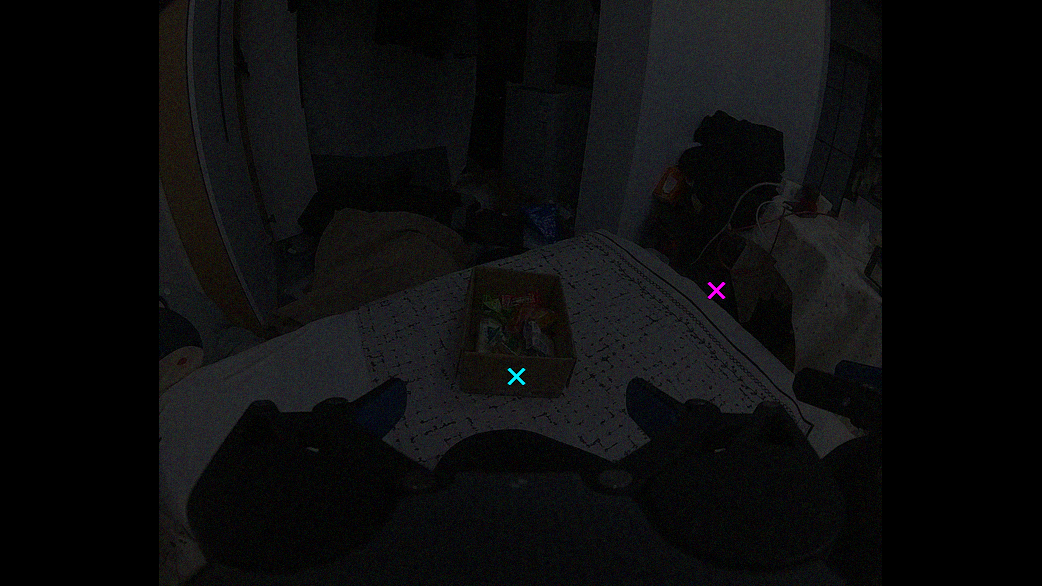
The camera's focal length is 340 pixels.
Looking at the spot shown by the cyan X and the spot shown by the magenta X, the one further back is the spot shown by the magenta X.
